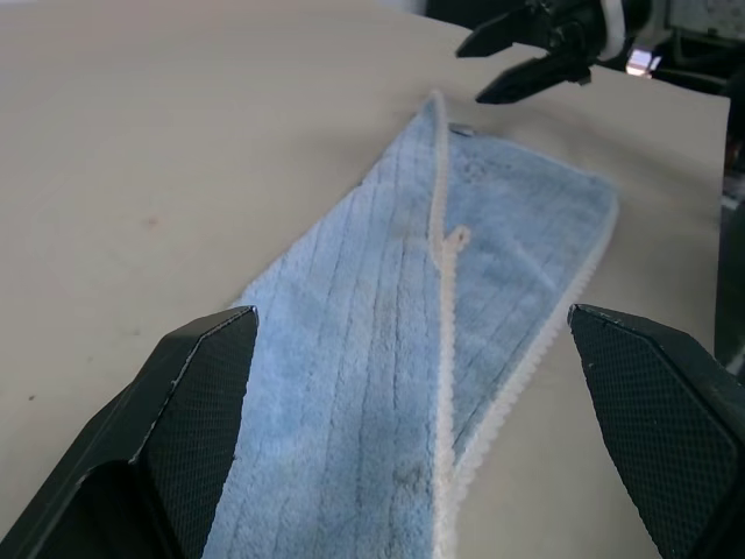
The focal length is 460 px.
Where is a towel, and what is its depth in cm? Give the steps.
Location: (412, 313)
Endpoints: (247, 288), (505, 416)
Size in pixels = sqrt((505 - 247)^2 + (416 - 288)^2) = 288 px
Real size: about 12.5 cm
Distance = focal length * real size / size in pixels = 460 * 12.5 / 288 = 20.0 cm
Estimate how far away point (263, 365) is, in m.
0.179
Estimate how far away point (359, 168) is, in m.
0.321
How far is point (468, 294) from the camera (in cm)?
22.3
